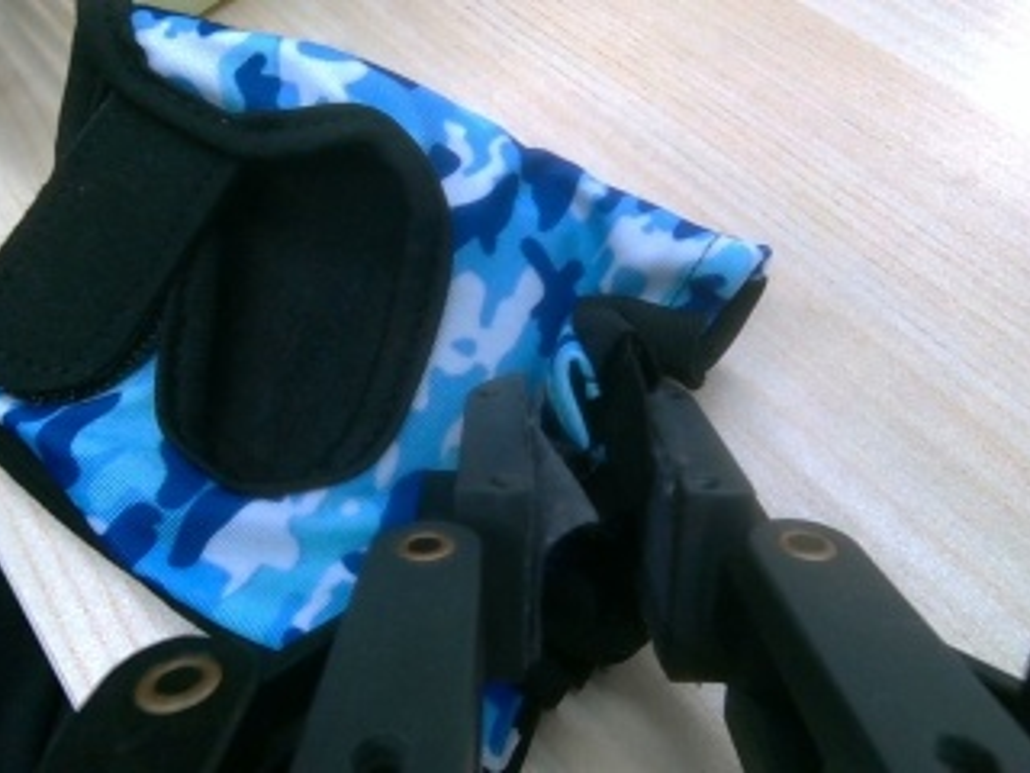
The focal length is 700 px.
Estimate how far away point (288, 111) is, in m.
0.084
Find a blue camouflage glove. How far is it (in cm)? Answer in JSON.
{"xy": [313, 307], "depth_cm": 8.8}
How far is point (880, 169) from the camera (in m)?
0.136
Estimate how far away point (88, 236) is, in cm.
10.1
